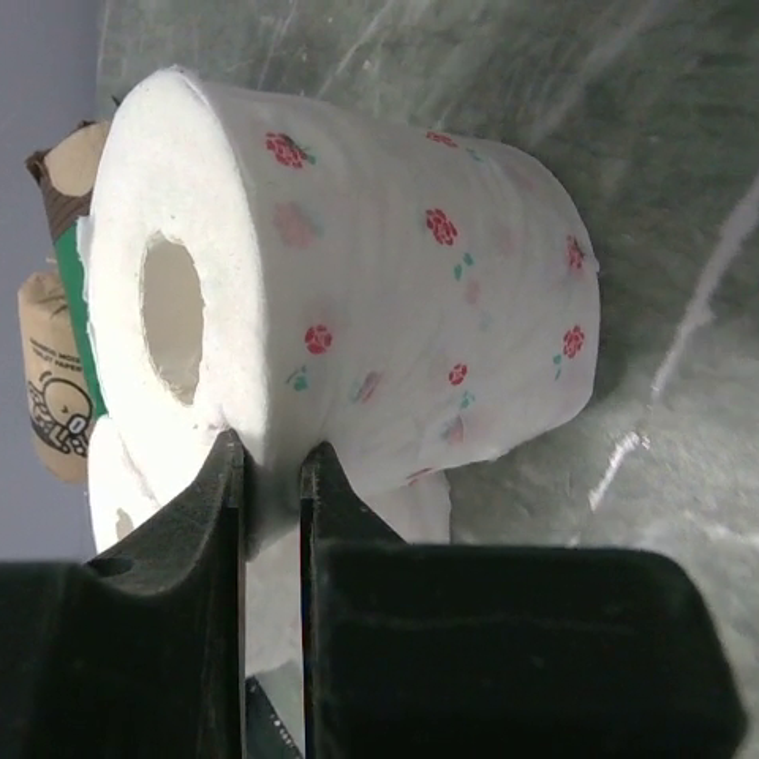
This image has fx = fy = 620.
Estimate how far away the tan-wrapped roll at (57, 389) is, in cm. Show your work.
Real size: about 13.2 cm
Opposite edges: (45, 273), (68, 480)
Apparent size = sqrt((68 - 45)^2 + (480 - 273)^2) = 208 px
Depth = focal length * real size / apparent size = 620 * 13.2 / 208 = 39.3 cm
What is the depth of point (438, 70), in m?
0.221
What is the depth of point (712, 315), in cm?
16.1
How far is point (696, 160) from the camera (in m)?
0.158
